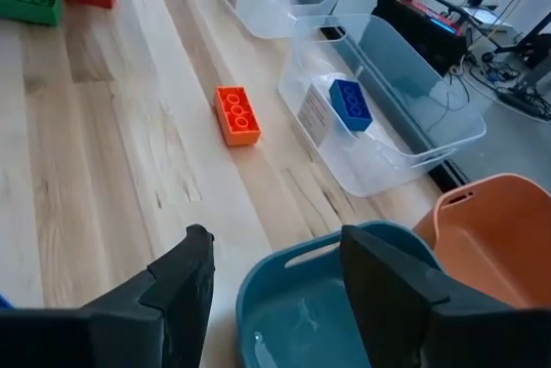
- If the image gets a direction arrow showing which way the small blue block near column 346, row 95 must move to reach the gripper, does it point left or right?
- left
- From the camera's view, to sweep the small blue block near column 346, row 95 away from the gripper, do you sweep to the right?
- yes
